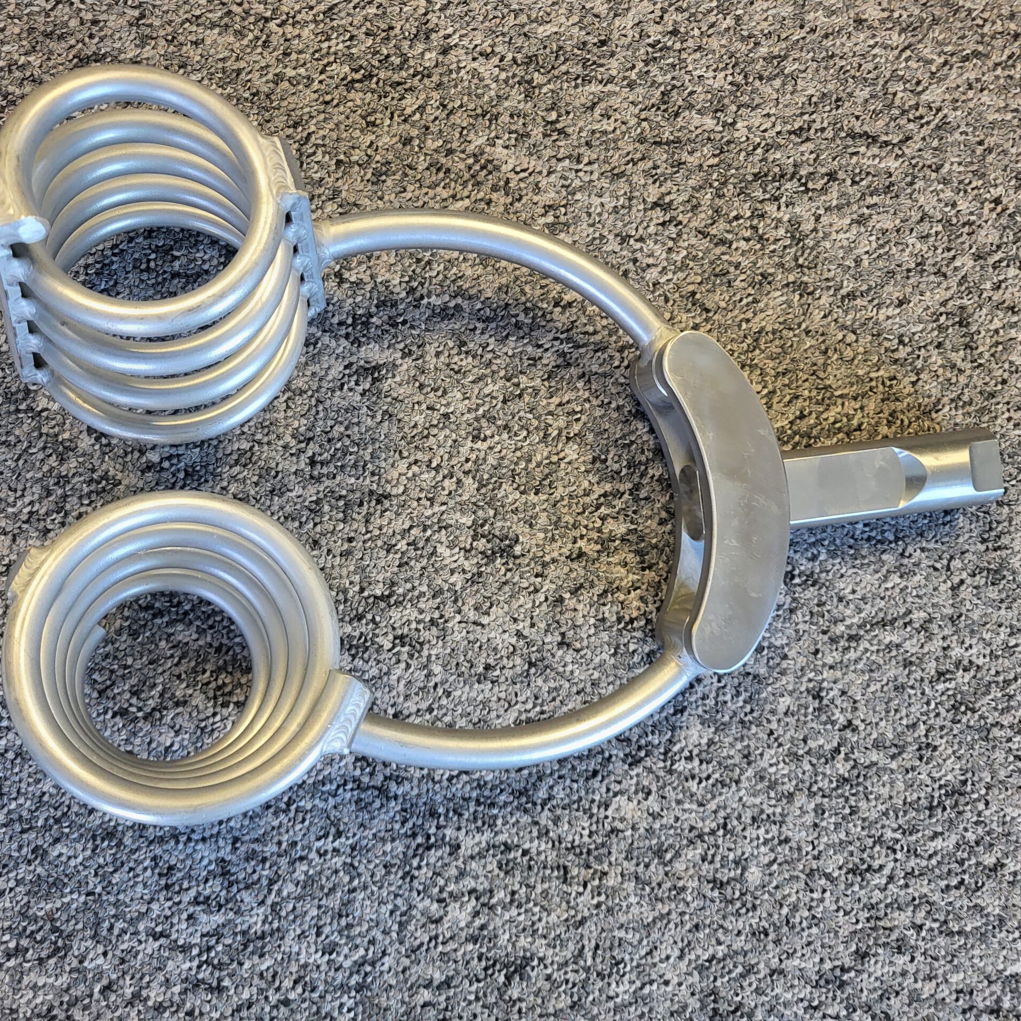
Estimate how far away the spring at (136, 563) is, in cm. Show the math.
Edges: (4, 693), (370, 696)
Physical span: about 13.7 cm
Span in pixels = sqrt((370 - 4)^2 + (696 - 693)^2) = 366 px
Focal length: about 1020 px
Depth = focal length * physical span / span in pixels = 1020 * 13.7 / 366 = 38.2 cm
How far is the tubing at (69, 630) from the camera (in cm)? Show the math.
Edges: (6, 696), (370, 696)
Physical span: about 13.7 cm
Span in pixels = 370 - 6 = 364 px
Depth = focal length * physical span / span in pixels = 1020 * 13.7 / 364 = 38.4 cm
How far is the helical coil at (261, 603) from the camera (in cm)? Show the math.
Edges: (5, 695), (370, 695)
Physical span: about 13.7 cm
Span in pixels = 370 - 5 = 365 px
Depth = focal length * physical span / span in pixels = 1020 * 13.7 / 365 = 38.3 cm
